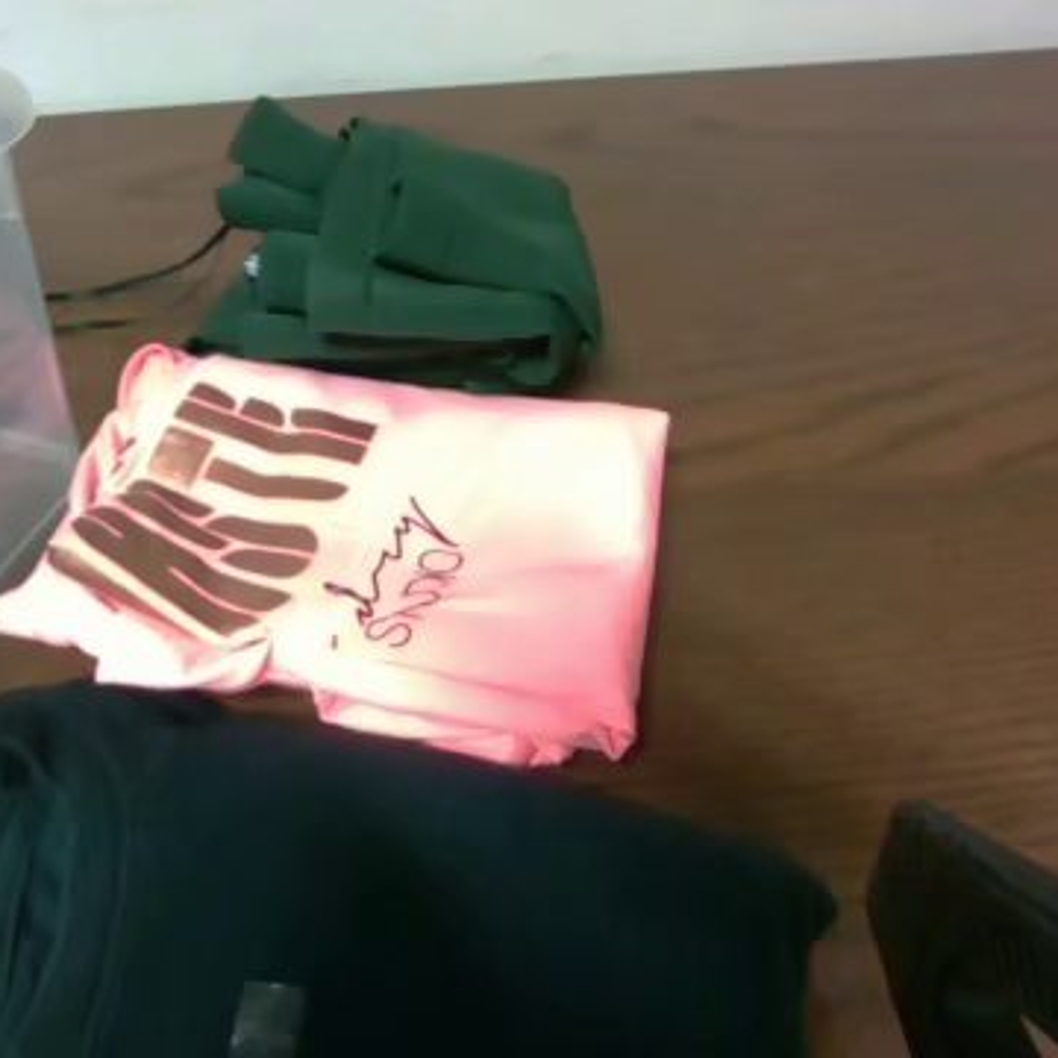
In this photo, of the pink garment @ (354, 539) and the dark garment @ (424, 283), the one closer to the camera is the pink garment.
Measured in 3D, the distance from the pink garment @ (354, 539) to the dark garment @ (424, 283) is 94 mm.
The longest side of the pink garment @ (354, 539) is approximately 161 mm.
